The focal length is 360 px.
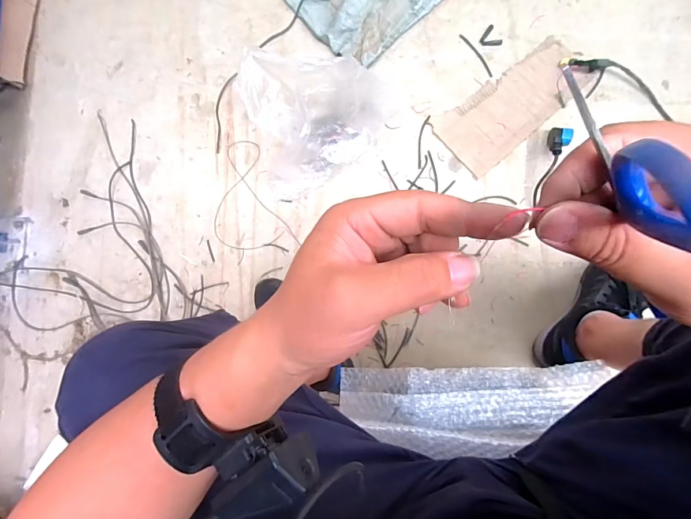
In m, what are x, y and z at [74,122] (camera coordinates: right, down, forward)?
(-0.666, -0.338, 0.890)

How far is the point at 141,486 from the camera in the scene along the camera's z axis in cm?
20.7

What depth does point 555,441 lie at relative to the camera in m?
0.379

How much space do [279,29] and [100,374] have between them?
81.2cm

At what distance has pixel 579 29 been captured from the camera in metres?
0.726

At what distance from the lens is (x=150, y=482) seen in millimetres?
206

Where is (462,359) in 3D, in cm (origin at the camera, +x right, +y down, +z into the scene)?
(23.2, 19.8, 71.4)

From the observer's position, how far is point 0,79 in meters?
0.869

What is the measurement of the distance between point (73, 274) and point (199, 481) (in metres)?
0.862

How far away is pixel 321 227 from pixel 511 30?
2.648 feet

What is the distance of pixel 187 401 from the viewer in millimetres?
197

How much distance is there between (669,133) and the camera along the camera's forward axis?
0.135m

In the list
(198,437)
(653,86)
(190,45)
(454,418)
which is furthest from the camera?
(190,45)

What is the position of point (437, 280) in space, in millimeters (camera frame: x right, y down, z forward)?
(39, 9, 153)

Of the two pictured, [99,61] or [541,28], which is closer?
[541,28]

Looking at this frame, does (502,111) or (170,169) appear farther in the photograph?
(170,169)

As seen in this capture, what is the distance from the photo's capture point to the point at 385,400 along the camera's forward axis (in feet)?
1.663

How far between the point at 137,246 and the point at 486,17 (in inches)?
36.06

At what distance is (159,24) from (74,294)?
0.684 metres

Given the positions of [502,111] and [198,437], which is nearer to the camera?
[198,437]

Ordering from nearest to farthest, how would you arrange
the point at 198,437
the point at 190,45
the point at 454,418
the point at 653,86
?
the point at 198,437 → the point at 454,418 → the point at 653,86 → the point at 190,45

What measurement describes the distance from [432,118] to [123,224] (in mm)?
747

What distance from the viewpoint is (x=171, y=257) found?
2.726 feet
